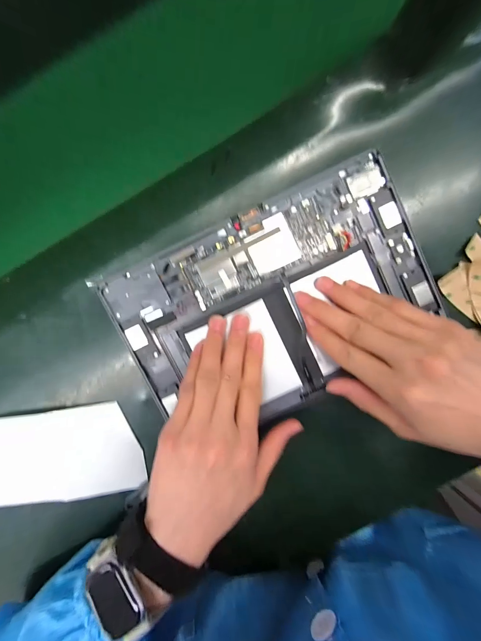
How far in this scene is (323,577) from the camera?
240 mm

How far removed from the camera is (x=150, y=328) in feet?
0.805

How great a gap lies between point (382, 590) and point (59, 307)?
0.363 m

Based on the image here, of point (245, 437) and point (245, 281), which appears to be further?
point (245, 281)

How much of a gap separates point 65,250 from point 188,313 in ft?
0.428

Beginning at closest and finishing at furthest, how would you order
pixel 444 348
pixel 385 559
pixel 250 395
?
1. pixel 444 348
2. pixel 250 395
3. pixel 385 559

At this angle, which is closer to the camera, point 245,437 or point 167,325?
point 245,437

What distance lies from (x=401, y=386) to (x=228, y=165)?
0.731 ft

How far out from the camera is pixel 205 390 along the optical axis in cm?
22.3

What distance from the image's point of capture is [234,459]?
0.687 feet

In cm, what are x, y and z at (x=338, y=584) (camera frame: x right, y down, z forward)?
(7.8, 20.9, 23.0)

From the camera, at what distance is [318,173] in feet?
0.766

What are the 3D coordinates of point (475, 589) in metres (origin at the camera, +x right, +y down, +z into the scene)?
(0.174, 0.199, 0.215)

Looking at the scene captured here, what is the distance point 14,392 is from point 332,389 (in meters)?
0.288

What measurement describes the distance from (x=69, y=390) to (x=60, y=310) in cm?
7.6

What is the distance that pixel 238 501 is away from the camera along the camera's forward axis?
0.218 m

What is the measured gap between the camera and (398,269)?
24.4 cm

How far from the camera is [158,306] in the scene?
0.801 feet

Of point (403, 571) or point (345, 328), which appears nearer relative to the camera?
point (345, 328)

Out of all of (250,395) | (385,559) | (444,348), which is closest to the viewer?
(444,348)

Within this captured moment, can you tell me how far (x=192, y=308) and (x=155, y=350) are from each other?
1.90 inches

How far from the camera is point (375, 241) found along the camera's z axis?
0.242 meters

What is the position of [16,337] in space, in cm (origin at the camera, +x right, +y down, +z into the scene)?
(-20.8, 1.6, 27.0)
